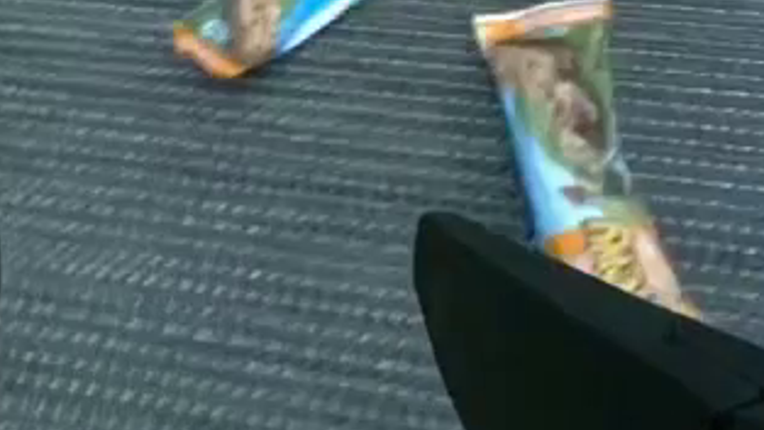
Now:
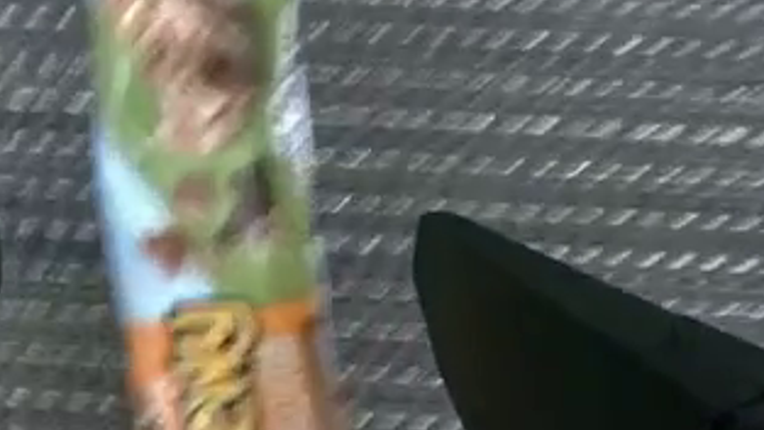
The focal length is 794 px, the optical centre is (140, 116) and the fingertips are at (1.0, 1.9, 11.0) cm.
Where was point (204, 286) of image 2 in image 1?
[598, 213]
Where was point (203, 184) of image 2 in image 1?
[588, 170]
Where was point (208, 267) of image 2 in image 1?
[599, 204]
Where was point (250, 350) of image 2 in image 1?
[630, 242]
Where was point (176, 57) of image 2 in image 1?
[566, 116]
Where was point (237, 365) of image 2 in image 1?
[625, 249]
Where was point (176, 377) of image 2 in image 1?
[591, 253]
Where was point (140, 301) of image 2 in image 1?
[562, 219]
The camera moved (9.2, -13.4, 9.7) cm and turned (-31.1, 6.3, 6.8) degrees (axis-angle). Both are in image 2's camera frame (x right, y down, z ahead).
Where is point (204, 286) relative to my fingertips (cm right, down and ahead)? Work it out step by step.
In image 1: (598, 213)
Lens distortion: small
Without the rotation = (598, 213) rotated by (31.1, -6.3, -6.8) degrees = (509, -287)
Shift in y = -287 - 286 = -573 px
Pixels from centre = -287 - 116 = -403 px
Depth = (focal length * move down - pixels from centre * move ahead) / shift = (794 * (-13.4) - (-403) * 9.7) / (-573) = (-10639.6 - (-3909.1)) / (-573) = -6730.5 / (-573) = 11.7 cm
Right of the camera = (x - centre x) * depth / focal length = (204 - 140) * 11.7 / 794 = 0.9 cm
Down from the camera = (y - centre y) * depth / focal length = (286 - 116) * 11.7 / 794 = 2.5 cm
From the fingertips = (right, down, depth) - fingertips = (0.9, 2.5, 11.7) - (1.0, 1.9, 11.0) = (-0.1, 0.6, 0.7) cm
Between the fingers? yes
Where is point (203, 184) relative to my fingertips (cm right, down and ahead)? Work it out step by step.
In image 1: (588, 170)
Lens distortion: small
Without the rotation = (588, 170) rotated by (31.1, -6.3, -6.8) degrees = (506, -338)
Shift in y = -338 - 184 = -522 px
Pixels from centre = -338 - 116 = -454 px
Depth = (focal length * move down - pixels from centre * move ahead) / shift = (794 * (-13.4) - (-454) * 9.7) / (-522) = (-10639.6 - (-4403.8)) / (-522) = -6235.8 / (-522) = 11.9 cm
Right of the camera = (x - centre x) * depth / focal length = (203 - 140) * 11.9 / 794 = 0.9 cm
Down from the camera = (y - centre y) * depth / focal length = (184 - 116) * 11.9 / 794 = 1.0 cm
From the fingertips = (right, down, depth) - fingertips = (0.9, 1.0, 11.9) - (1.0, 1.9, 11.0) = (-0.1, -0.9, 0.9) cm
Between the fingers? maybe
